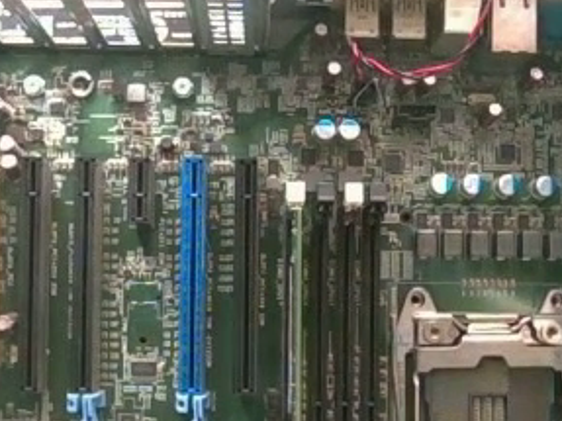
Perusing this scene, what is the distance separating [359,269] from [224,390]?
0.233ft

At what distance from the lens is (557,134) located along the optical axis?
313 millimetres

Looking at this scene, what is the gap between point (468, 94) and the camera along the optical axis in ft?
1.02

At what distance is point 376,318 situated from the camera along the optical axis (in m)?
0.30

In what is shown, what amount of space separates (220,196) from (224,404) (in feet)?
0.27

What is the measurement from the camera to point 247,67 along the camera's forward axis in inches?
12.30

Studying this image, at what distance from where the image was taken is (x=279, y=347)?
298mm

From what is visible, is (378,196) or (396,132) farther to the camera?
(396,132)

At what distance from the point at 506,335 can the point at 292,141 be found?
0.369ft

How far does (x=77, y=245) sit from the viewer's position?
29.3cm

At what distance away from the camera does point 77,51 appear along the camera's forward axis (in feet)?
1.02

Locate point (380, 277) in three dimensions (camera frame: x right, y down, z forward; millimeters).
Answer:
(39, 27, 303)

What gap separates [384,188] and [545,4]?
96mm

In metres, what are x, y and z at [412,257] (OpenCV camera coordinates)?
(0.052, 0.019, 0.305)

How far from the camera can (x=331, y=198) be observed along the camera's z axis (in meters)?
0.29

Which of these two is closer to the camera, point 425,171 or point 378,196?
point 378,196

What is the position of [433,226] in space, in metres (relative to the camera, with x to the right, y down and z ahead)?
(0.060, 0.007, 0.306)

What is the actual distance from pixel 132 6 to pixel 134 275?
0.329 ft

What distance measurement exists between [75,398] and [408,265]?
0.450 ft

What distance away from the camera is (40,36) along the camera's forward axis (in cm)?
29.6
